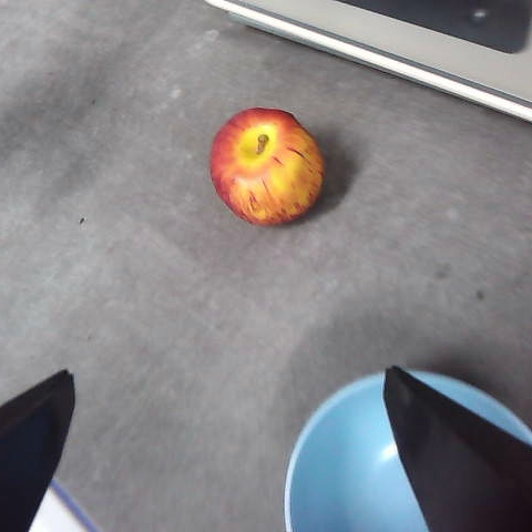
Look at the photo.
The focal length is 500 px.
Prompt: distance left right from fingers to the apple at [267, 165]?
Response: Right 2.3 cm

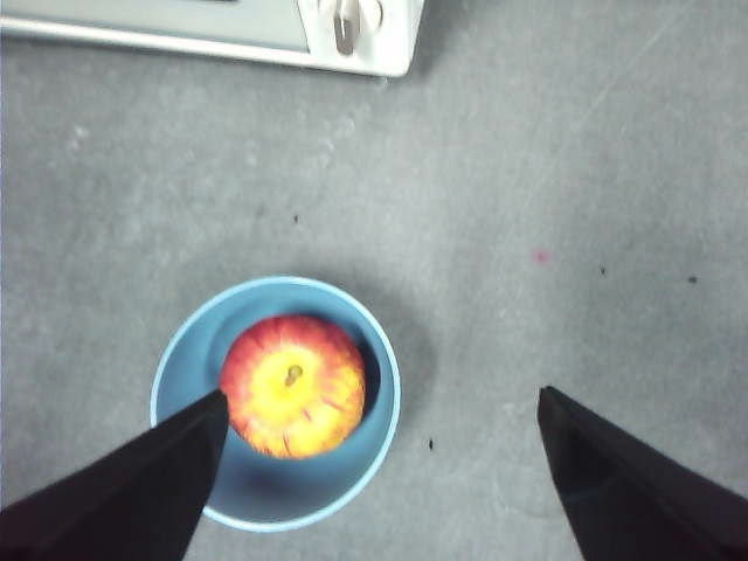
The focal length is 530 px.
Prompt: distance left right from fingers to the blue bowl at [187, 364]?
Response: Left 10.1 cm

